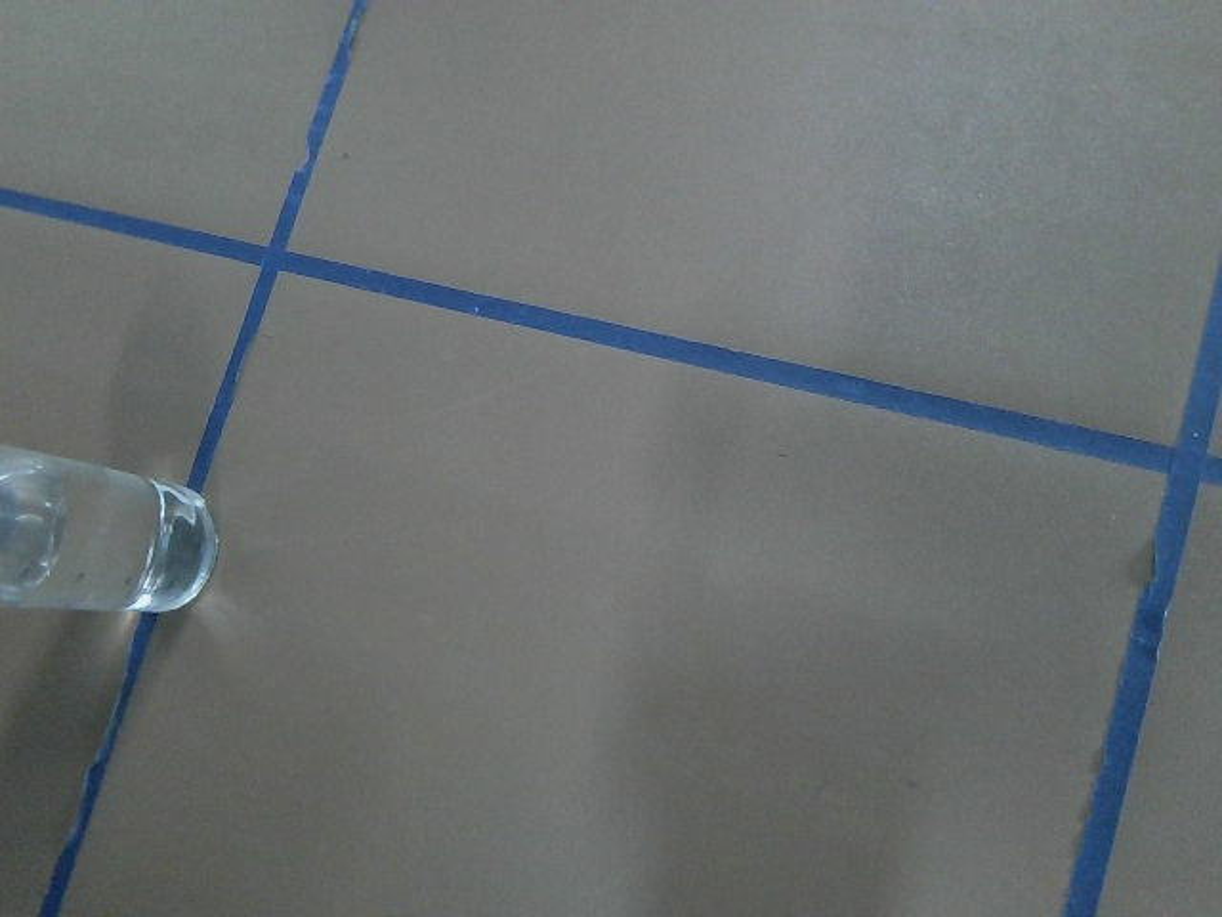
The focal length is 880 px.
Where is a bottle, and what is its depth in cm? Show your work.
Position in the image: (96, 539)
Edges: (103, 610), (110, 469)
Apparent span = sqrt((110 - 103)^2 + (610 - 469)^2) = 141 px
Real span: about 5.8 cm
Depth = focal length * real span / apparent span = 880 * 5.8 / 141 = 36.2 cm
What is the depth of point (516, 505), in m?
0.377
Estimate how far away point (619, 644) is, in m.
0.357
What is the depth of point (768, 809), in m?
0.333
